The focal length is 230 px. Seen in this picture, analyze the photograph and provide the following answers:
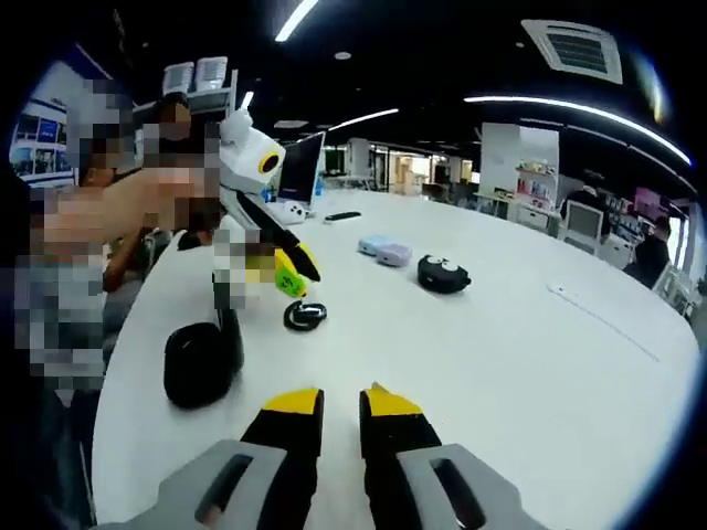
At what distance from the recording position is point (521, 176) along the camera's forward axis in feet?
8.26

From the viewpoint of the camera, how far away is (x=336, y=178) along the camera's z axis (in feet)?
16.31

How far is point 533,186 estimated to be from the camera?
94.05 inches

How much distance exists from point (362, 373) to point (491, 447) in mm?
111

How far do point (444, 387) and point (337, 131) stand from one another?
5.95 m

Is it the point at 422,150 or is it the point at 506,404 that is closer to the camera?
the point at 506,404

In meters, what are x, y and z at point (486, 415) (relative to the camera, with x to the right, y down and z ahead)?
(0.098, 0.095, 0.120)

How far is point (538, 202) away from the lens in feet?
7.71

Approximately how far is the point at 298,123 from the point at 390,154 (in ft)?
7.63

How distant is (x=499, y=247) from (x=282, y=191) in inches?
30.98

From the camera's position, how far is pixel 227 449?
1.96 inches

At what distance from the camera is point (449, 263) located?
0.28 m

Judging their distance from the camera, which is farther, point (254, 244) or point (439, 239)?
point (439, 239)

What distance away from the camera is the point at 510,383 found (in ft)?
0.46

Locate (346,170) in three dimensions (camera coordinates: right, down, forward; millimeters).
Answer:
(26, -2536, 5032)

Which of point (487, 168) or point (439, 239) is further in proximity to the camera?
point (487, 168)

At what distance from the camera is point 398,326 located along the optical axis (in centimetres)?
22.0
